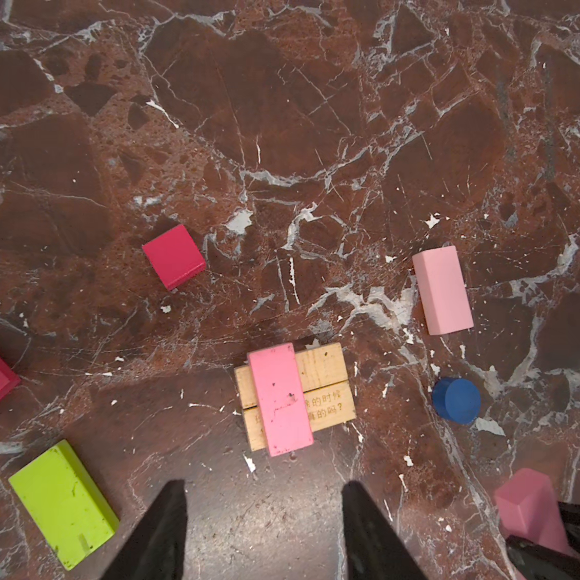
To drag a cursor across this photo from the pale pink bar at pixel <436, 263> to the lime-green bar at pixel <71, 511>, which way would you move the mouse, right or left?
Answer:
left
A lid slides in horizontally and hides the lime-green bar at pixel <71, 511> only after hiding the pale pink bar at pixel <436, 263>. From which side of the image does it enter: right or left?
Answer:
right
